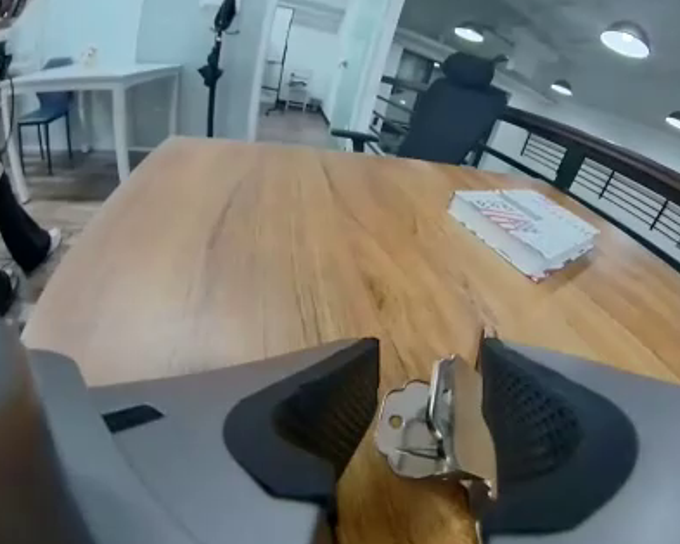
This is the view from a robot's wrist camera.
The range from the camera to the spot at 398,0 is 167 centimetres.
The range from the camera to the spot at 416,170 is 50 centimetres.
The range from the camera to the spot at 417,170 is 51 centimetres.
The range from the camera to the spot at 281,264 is 26 centimetres.
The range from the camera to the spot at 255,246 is 27 centimetres.
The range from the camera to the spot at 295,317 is 21 centimetres.
